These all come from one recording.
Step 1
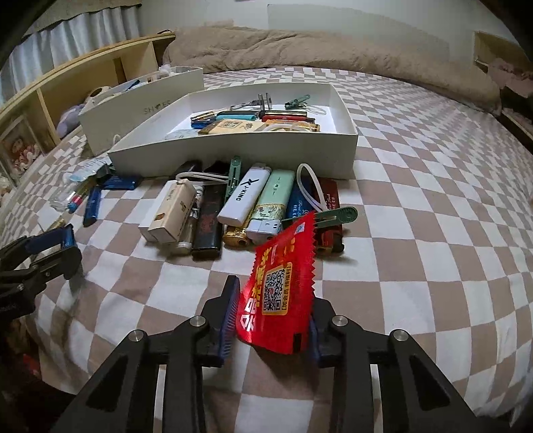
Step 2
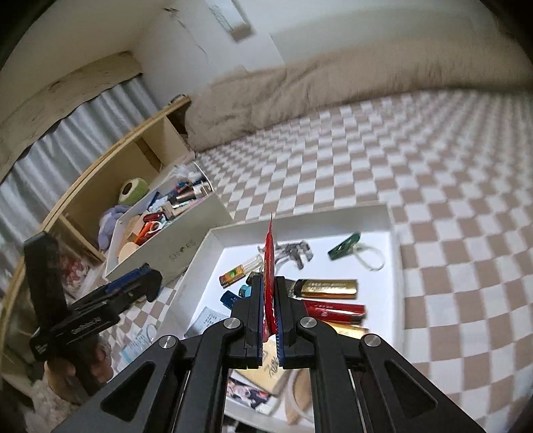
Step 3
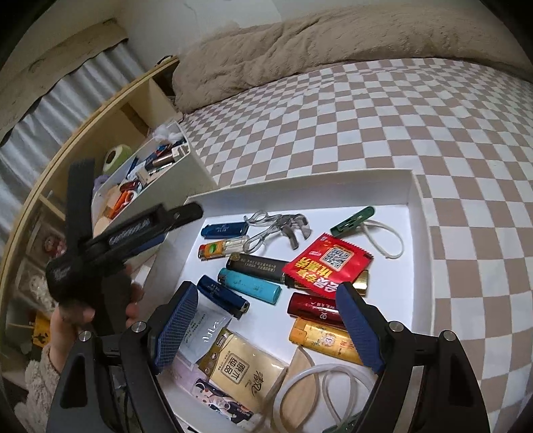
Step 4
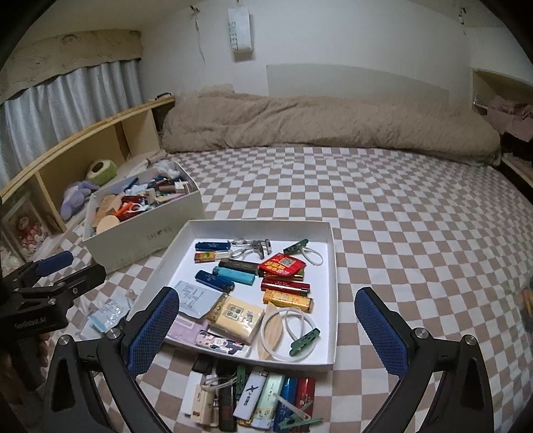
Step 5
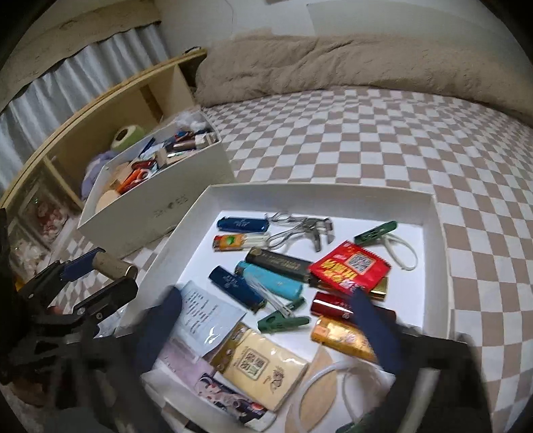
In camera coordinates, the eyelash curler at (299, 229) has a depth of 24.8 cm.
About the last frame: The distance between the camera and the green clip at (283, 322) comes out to 17.5 cm.
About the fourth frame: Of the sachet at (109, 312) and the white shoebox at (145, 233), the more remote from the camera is the white shoebox.
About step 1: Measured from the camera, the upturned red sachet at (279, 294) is 9.0 cm away.
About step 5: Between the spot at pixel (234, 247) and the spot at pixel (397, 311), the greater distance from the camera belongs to the spot at pixel (234, 247).
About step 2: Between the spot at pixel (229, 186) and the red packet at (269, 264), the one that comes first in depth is the red packet at (269, 264).
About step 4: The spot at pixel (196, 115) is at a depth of 91.7 cm.
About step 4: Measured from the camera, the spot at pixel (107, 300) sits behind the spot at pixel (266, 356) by 8.3 cm.
